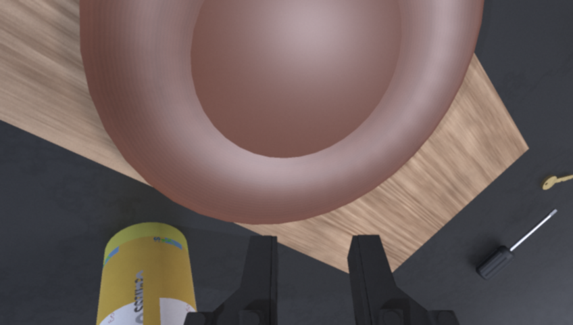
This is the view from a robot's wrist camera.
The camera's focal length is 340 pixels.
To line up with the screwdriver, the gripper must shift right.
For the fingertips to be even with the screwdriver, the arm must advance 6.0 inches.
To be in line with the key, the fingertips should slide 12.2 inches right.
